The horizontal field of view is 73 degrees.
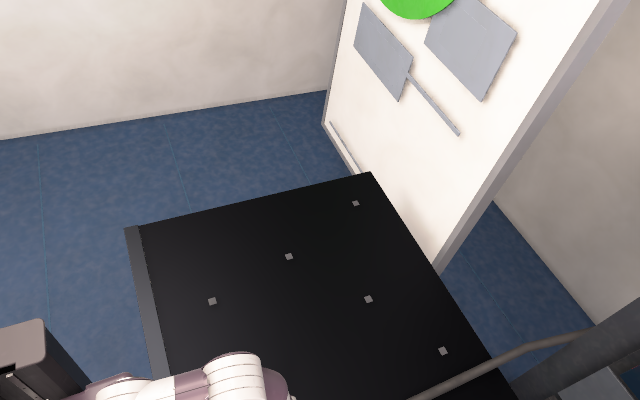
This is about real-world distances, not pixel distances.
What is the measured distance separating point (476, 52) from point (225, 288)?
3.710 ft

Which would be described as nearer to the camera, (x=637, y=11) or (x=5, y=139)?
(x=637, y=11)

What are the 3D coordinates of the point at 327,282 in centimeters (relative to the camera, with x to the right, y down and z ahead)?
(2.6, 29.1, 154.1)

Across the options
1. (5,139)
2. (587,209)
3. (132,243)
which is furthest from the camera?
(5,139)

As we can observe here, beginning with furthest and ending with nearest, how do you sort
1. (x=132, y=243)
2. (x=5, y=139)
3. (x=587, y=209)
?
(x=5, y=139) > (x=587, y=209) > (x=132, y=243)

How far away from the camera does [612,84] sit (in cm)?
216.4

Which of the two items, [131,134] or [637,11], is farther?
[131,134]

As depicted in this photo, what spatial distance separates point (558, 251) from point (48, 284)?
2.917m

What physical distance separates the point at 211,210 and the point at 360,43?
1.053m

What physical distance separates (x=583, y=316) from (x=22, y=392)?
2788 mm

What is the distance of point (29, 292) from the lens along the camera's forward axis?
2234 mm

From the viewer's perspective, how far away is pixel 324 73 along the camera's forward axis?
3520 millimetres

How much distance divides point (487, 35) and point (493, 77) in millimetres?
129

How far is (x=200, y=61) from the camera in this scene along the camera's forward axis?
9.818 feet

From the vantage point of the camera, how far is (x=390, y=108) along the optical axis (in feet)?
6.475

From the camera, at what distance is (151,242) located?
1.546m

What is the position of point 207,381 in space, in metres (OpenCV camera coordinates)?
(-0.168, 0.272, 0.653)

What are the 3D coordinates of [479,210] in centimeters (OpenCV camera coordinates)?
(59.6, 3.9, 163.2)

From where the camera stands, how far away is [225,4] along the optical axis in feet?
9.059

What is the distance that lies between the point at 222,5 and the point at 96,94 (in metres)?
1.013

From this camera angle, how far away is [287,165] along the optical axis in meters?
3.047

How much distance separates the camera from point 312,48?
3287mm

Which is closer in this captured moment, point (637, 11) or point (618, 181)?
point (637, 11)
